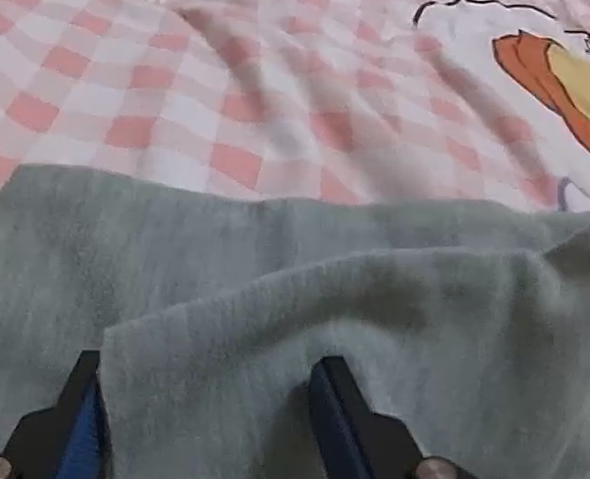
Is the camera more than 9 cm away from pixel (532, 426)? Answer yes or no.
Yes
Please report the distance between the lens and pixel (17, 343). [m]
Roughly 0.110 m.
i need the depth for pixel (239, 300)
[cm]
It's roughly 11.6 cm from the lens.
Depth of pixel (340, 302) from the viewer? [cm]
Approximately 12.6 cm.
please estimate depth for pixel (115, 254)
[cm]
That's 12.7 cm.
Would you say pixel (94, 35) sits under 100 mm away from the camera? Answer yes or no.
No
